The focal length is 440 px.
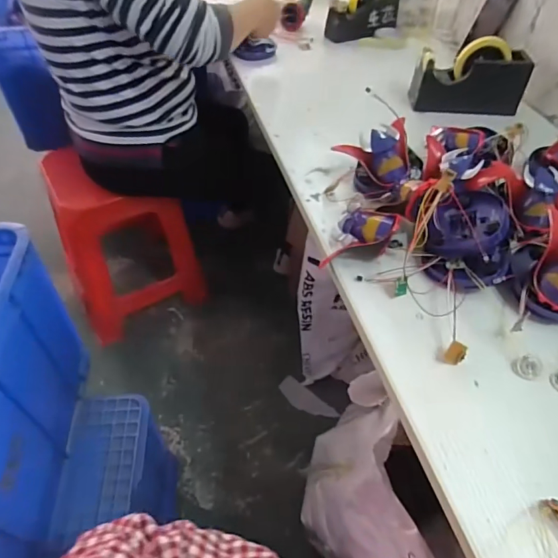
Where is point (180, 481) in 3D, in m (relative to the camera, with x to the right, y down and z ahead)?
(-0.238, 0.489, 1.064)

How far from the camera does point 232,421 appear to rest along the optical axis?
116.0 centimetres

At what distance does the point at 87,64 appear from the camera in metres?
0.811

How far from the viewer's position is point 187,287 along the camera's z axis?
4.322ft

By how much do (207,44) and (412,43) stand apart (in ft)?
1.820

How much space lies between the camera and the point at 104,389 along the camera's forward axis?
3.965 ft

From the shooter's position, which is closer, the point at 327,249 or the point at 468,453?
the point at 468,453

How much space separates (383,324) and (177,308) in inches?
39.65

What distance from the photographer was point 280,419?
3.863 feet

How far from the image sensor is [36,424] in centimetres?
64.9

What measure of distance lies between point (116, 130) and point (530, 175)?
768mm

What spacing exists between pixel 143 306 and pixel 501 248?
98.5 cm

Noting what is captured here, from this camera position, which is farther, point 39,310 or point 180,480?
point 180,480

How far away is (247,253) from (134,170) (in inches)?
25.02

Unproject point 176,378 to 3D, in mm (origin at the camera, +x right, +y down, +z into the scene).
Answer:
(-289, 279, 1237)

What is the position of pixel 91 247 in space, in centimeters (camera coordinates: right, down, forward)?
(-47.5, -7.9, 111.8)

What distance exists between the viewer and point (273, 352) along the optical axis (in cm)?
123.7

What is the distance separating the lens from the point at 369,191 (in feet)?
2.220

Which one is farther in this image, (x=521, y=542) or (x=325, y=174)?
(x=325, y=174)

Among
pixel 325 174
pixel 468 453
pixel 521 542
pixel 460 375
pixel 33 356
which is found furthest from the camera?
pixel 325 174

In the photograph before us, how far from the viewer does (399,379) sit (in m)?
0.476

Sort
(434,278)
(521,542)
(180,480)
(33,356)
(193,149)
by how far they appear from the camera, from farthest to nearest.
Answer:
(193,149)
(180,480)
(33,356)
(434,278)
(521,542)

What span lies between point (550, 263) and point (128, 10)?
731 mm
